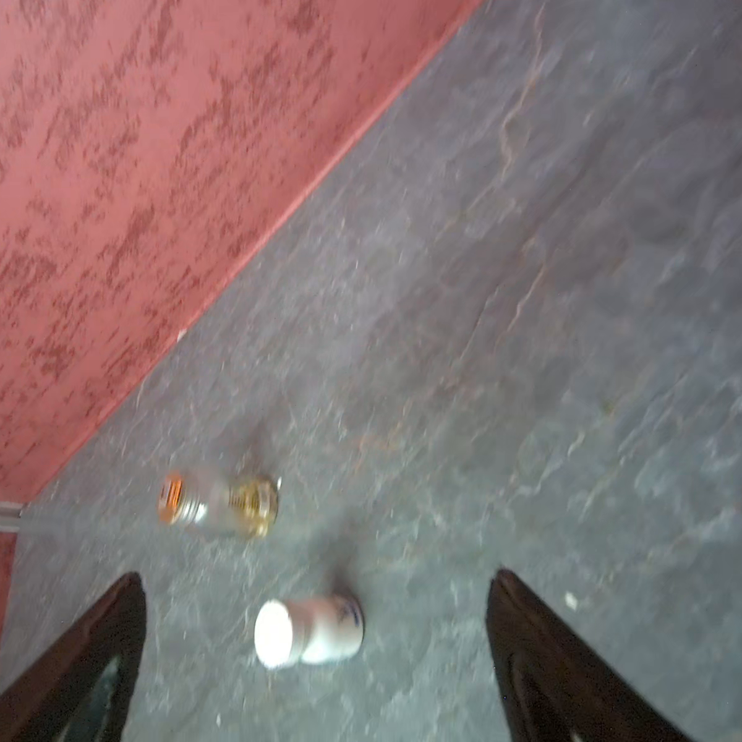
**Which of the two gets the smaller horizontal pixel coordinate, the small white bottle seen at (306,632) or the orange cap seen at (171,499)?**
The orange cap.

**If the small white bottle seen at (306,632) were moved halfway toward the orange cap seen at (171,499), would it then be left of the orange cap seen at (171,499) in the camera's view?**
No.

